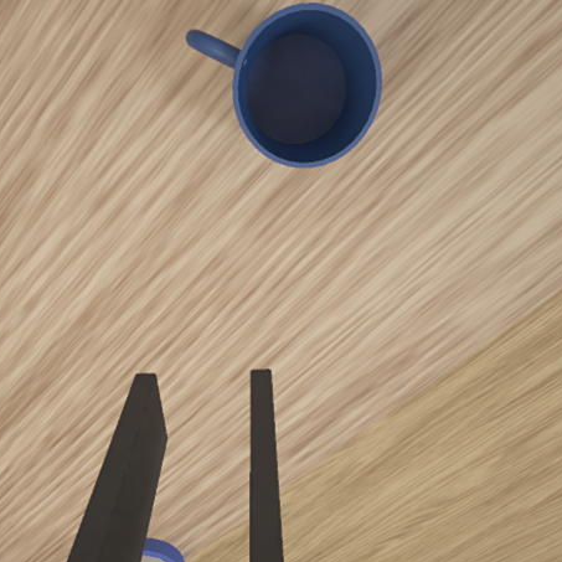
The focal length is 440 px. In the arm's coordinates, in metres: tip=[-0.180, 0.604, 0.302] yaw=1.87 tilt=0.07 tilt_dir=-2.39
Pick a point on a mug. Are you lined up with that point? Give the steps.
Mug: at (302, 83)
Where the gripper would land: (250, 182)
Gap right in the image ~ 0.041 m
Gap up in the image ~ 0.072 m
Image right, in the arm's axes = (cos(yaw), sin(yaw)) = (cos(1.87), sin(1.87)) = (-0.295, 0.956)
Image up, in the arm's axes = (-sin(yaw), cos(yaw)) = (-0.956, -0.295)
Move = gap right * image right + gap up * image up = 0.041 * (-0.295, 0.956) + 0.072 * (-0.956, -0.295) = (-0.081, 0.018) m
Goal = tip + move = (-0.180, 0.604) + (-0.081, 0.018) = (-0.261, 0.622) m
Length of the move = sqrt((-0.081)**2 + 0.018**2) = 0.083 m
Lined up (within 0.02 m)? 0.083 >= 0.02, so no
